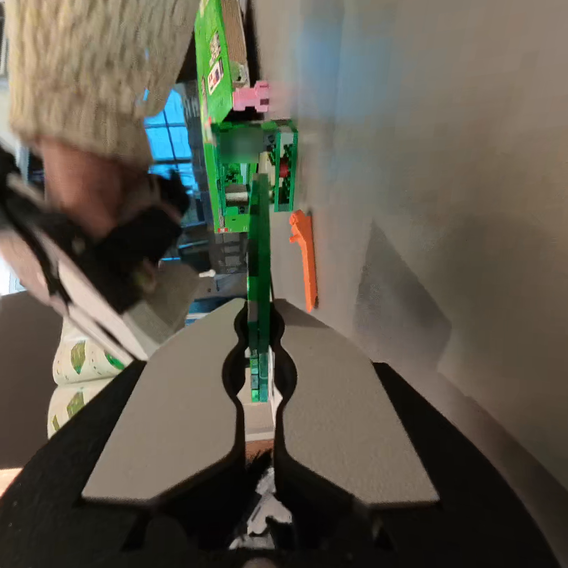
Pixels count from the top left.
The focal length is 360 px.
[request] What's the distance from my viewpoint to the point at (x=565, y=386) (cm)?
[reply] about 7 centimetres
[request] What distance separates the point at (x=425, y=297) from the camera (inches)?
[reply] about 5 inches
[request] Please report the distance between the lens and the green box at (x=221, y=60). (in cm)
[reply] about 48 centimetres
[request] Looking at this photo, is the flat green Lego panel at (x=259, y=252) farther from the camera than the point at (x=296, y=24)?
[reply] nope
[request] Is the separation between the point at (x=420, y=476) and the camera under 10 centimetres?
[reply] yep
